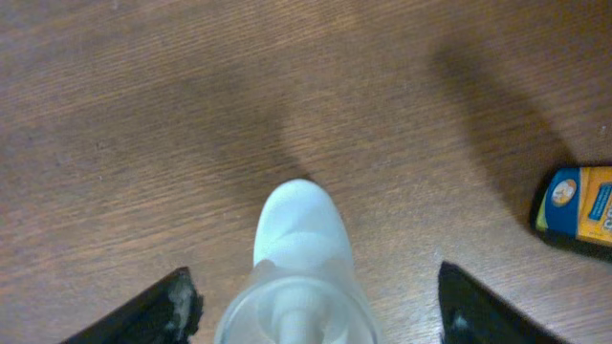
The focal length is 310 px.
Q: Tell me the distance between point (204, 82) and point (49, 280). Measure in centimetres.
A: 15.9 centimetres.
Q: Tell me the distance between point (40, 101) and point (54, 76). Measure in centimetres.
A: 1.8 centimetres.
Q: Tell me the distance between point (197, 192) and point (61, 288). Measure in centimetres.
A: 10.6 centimetres.
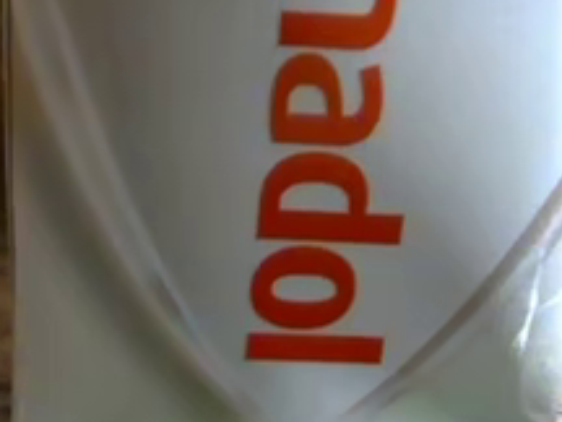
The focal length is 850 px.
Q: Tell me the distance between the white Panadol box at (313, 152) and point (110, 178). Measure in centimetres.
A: 1.6 centimetres.
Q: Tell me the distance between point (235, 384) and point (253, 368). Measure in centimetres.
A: 0.2 centimetres.
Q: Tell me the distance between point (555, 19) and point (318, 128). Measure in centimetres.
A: 2.0 centimetres.
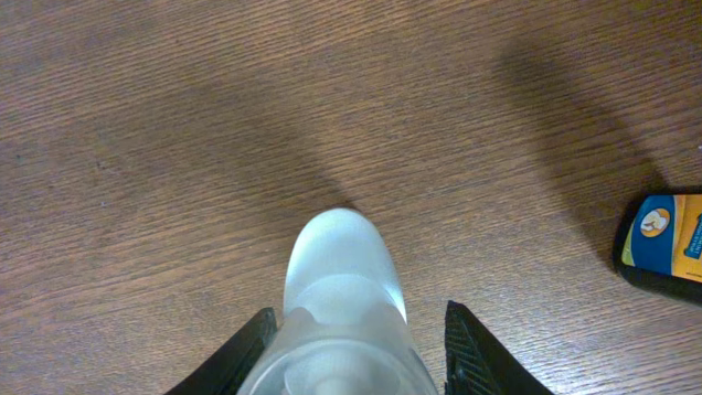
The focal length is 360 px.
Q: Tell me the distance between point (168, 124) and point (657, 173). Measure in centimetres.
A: 25.4 centimetres.
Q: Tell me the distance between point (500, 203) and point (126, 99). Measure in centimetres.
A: 20.4 centimetres.
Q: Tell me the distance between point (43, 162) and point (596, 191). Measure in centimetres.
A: 29.1 centimetres.
